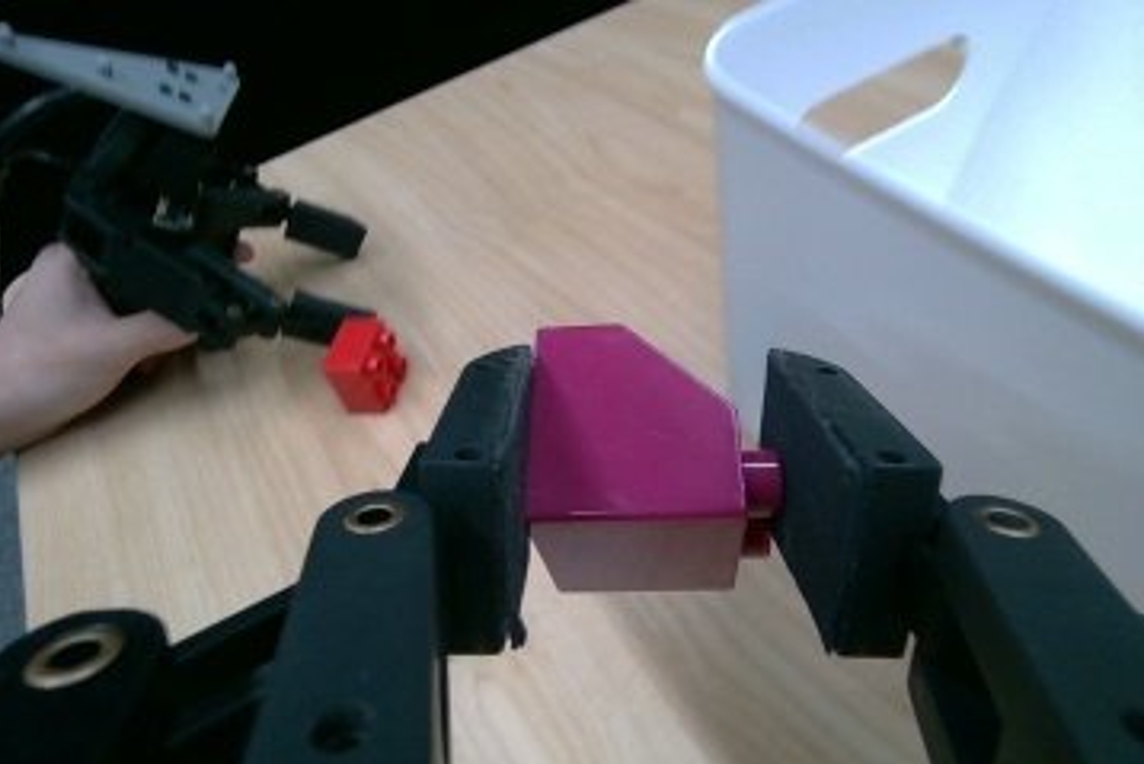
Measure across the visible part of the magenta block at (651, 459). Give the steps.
Actual size ≈ 4.0 cm
Opposite edges: (651, 346), (651, 589)
Size in the image = 589 - 346 = 243 px
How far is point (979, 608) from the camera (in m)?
0.061
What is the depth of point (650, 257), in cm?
36.2
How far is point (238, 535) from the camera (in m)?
0.284
